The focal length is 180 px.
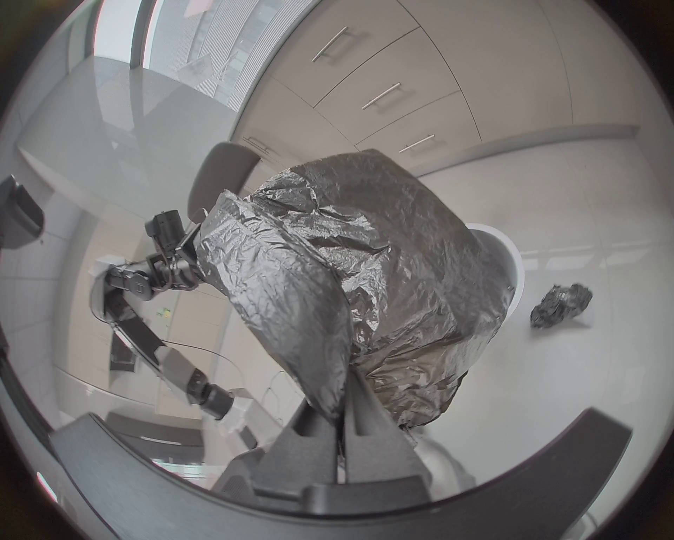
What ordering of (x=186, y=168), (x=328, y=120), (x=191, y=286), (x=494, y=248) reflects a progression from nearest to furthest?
(x=191, y=286)
(x=494, y=248)
(x=328, y=120)
(x=186, y=168)

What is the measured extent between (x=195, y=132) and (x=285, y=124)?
2.720 ft

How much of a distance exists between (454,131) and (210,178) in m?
0.949

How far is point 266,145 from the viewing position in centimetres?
72.7

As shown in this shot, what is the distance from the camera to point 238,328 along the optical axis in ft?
6.532

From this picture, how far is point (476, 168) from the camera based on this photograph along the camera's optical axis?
1.875 ft

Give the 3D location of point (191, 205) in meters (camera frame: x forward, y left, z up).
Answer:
(0.624, 0.626, 0.277)

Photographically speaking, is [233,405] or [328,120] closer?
[233,405]

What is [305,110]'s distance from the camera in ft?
1.766

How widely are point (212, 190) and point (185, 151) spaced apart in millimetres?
626

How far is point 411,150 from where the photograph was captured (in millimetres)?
614

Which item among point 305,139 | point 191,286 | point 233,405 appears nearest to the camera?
point 191,286

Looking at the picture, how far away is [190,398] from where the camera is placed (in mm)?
302

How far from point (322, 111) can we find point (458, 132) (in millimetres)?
491

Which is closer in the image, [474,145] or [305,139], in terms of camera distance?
[474,145]

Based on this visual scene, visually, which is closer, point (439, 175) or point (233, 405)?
point (233, 405)

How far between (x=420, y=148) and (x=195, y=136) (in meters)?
1.351

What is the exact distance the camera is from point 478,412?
0.332m

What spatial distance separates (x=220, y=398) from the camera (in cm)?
34.4

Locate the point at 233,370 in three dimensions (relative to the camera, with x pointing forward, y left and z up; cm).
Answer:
(167.6, 113.0, -109.8)

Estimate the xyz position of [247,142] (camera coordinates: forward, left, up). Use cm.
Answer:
(71.8, 43.4, 61.7)

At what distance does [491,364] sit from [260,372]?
1.453 m

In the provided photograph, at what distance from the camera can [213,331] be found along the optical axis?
2.259m
